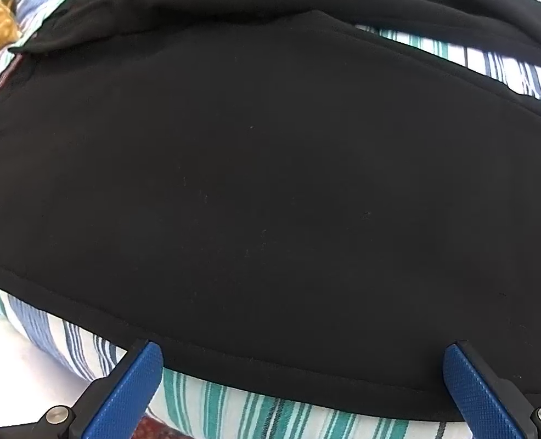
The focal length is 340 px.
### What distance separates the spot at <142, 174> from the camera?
It's roughly 161 mm from the lens.

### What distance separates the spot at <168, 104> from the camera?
It's roughly 182 mm from the lens.

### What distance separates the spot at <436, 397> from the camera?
It's roughly 96 mm from the lens.

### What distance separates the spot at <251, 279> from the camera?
It's roughly 128 mm from the lens.

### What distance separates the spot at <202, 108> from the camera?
It's roughly 175 mm from the lens.

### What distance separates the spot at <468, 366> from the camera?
It's roughly 81 mm from the lens.

